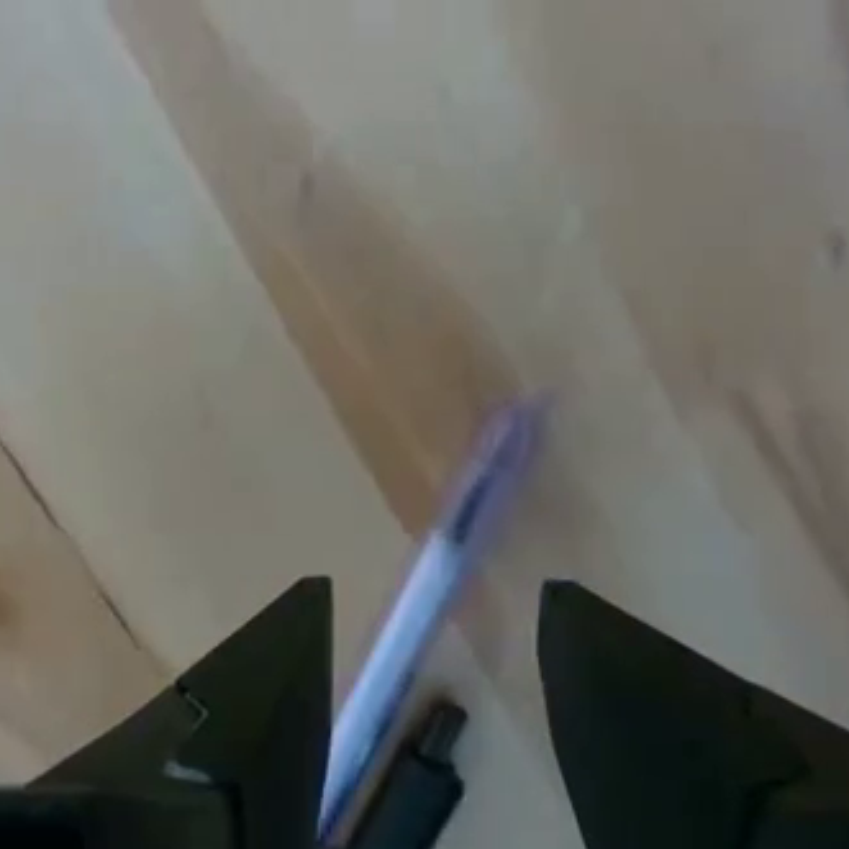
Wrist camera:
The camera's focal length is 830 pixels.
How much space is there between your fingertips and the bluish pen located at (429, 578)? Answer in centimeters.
2.8 cm, roughly.
